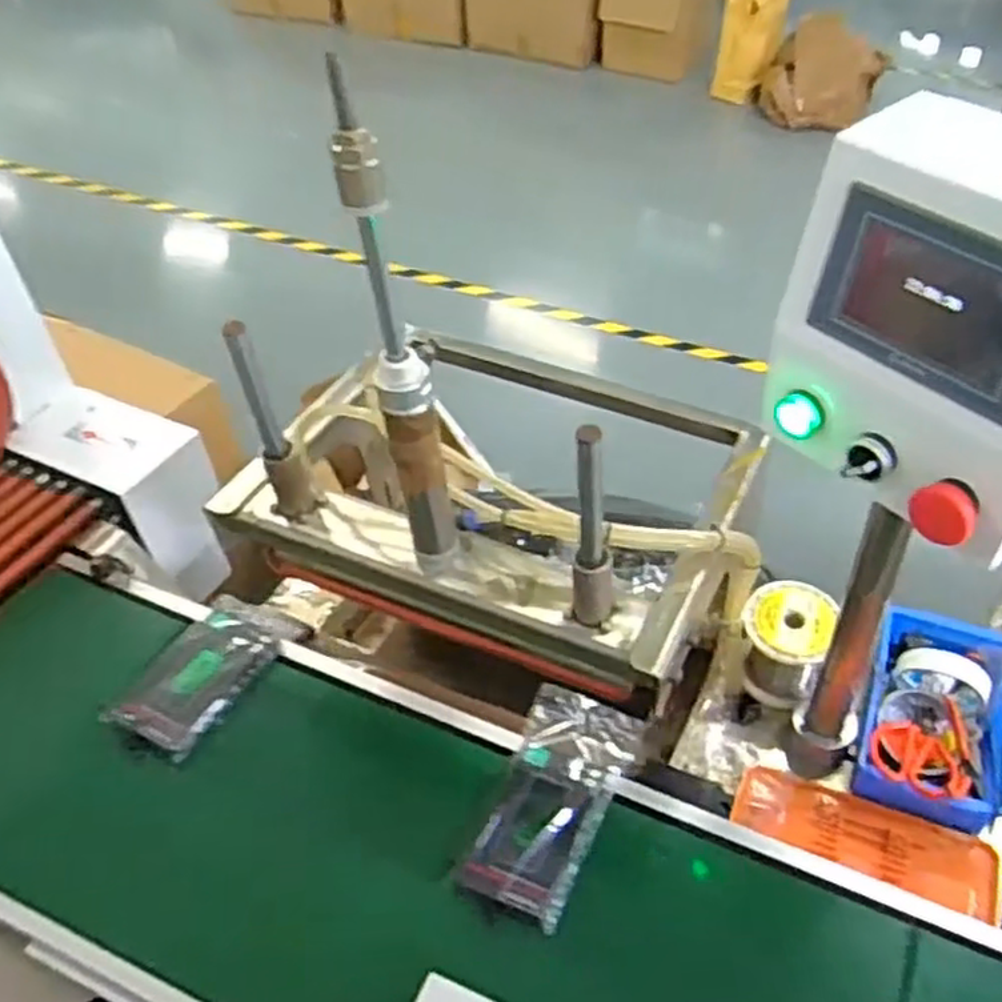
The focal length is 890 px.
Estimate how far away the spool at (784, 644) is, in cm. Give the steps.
Edge pixels: (790, 580), (790, 708)
True size ~ 13.3 cm
Size in the image = 708 - 580 = 128 px
Distance = focal length * true size / size in the image = 890 * 13.3 / 128 = 92.5 cm
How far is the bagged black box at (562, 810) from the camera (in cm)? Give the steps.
Edge pixels: (598, 702), (503, 908)
True size ~ 19.4 cm
Size in the image = sqrt((598 - 503)**2 + (908 - 702)**2) = 227 px
Distance = focal length * true size / size in the image = 890 * 19.4 / 227 = 76.1 cm
